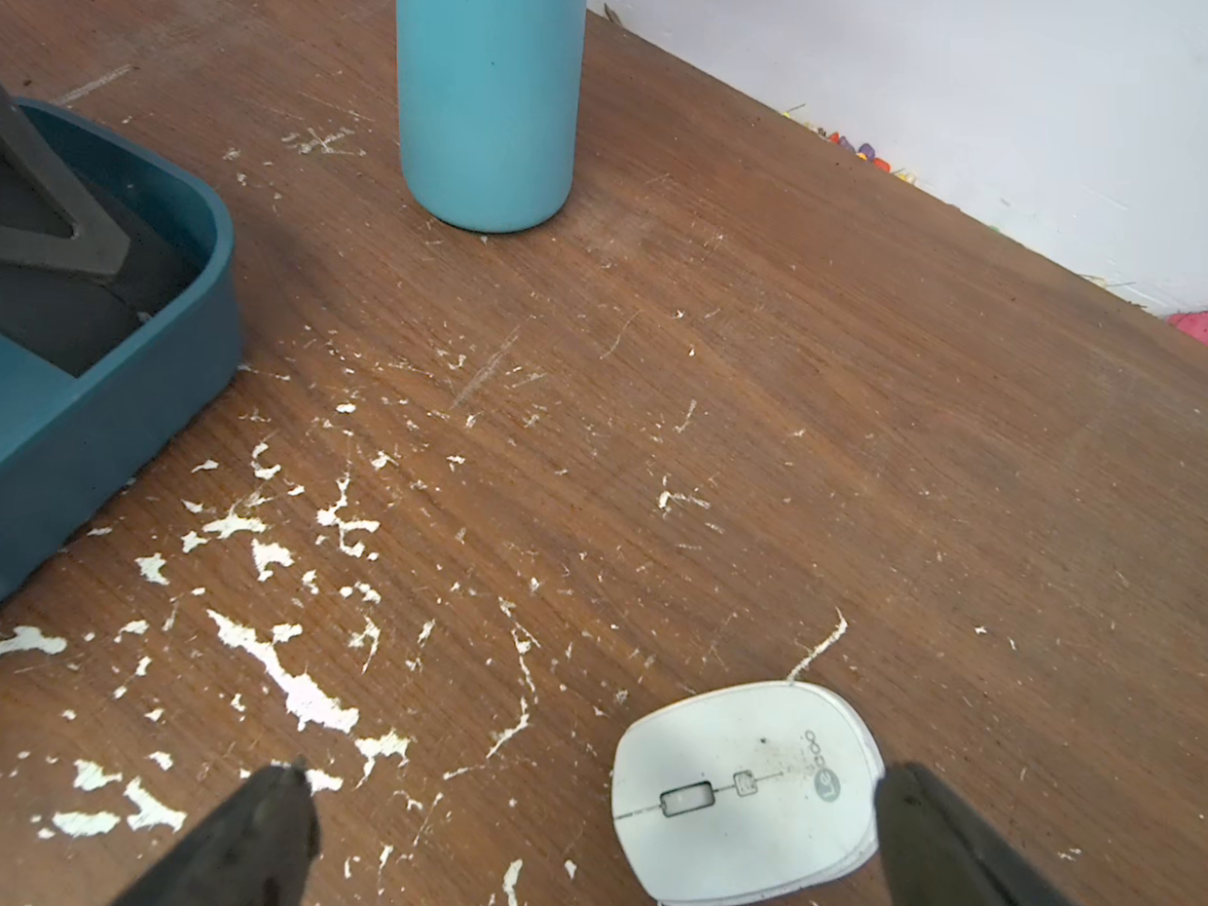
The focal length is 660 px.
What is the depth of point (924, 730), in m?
0.26
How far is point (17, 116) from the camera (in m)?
0.19
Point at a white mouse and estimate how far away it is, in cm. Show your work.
Position in the image: (750, 770)
Opposite edges: (616, 829), (880, 756)
Size in pixels = √((880 - 616)² + (829 - 756)²) = 274 px
True size ≈ 9.2 cm
Distance = focal length × true size / size in pixels = 660 × 9.2 / 274 = 22.2 cm
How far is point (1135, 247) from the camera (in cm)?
41.4
